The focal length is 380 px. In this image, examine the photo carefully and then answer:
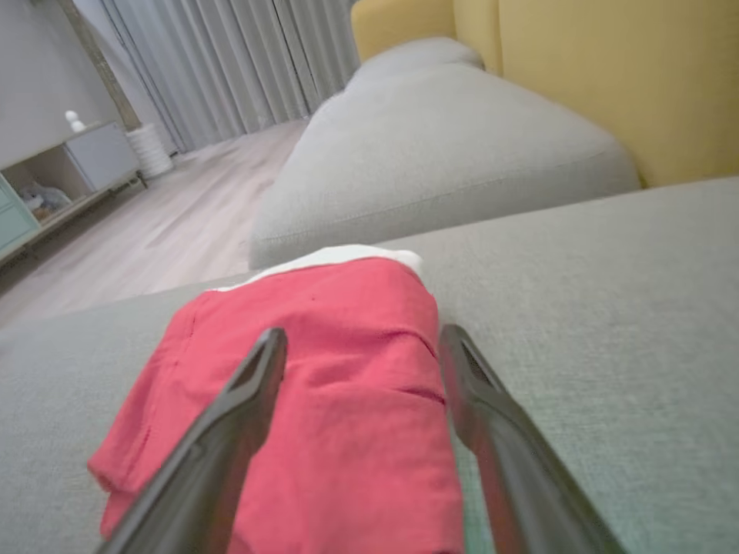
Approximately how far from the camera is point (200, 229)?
5.595ft

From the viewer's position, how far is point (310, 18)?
121.72 inches

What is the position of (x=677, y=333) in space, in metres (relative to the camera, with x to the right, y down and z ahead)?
(0.147, 0.027, 0.181)

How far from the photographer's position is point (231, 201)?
1920mm

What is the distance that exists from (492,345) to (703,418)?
8.9cm

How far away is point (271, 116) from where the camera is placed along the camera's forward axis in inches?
137.19

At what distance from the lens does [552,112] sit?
0.614 m

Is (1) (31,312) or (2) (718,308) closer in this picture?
(2) (718,308)

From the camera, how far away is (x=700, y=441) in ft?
0.452

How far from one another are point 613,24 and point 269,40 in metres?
3.270

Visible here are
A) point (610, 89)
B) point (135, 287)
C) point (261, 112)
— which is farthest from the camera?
point (261, 112)

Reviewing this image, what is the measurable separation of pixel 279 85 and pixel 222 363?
12.008ft

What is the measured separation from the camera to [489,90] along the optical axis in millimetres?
812

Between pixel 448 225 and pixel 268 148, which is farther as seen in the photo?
pixel 268 148

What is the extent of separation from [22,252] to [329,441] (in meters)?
2.937

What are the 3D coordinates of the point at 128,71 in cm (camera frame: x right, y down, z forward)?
(-207.5, -177.1, 329.5)

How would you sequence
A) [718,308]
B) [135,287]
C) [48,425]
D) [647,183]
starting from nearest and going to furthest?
[718,308]
[48,425]
[647,183]
[135,287]

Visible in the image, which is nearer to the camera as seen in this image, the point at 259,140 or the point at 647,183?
the point at 647,183

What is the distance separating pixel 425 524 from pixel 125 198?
10.549 ft

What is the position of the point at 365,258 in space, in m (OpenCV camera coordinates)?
(-0.003, -0.010, 0.214)

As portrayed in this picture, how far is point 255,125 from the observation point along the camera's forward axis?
3.523 m

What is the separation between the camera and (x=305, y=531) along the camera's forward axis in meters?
0.115

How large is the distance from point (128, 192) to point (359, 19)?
2.054 metres
